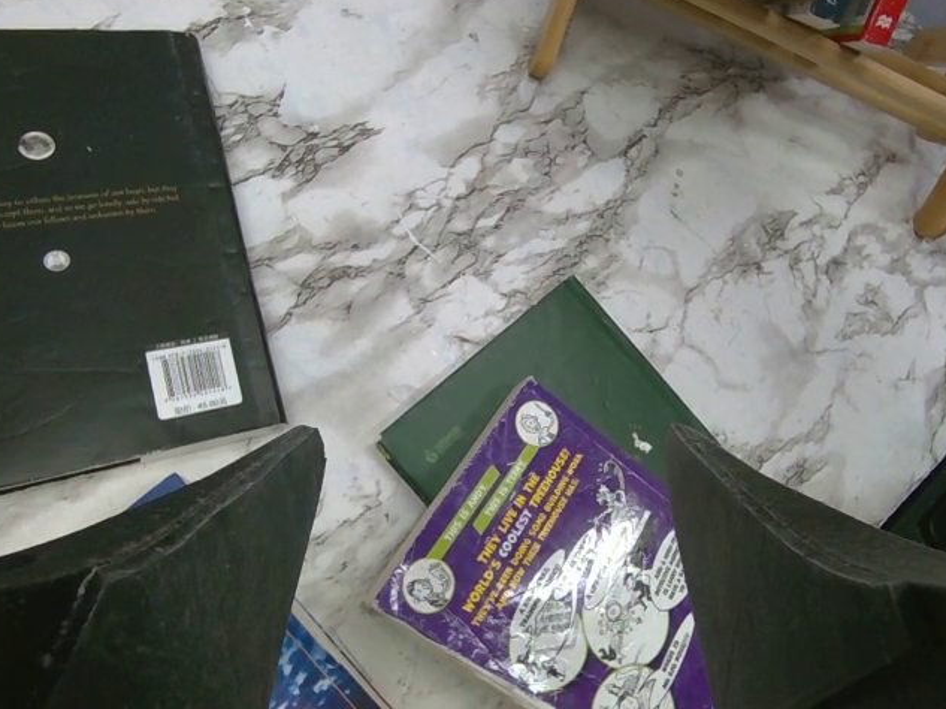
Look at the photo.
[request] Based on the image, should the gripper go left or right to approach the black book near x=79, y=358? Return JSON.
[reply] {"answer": "left"}
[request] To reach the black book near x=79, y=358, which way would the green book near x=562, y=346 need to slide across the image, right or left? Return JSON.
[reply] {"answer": "left"}
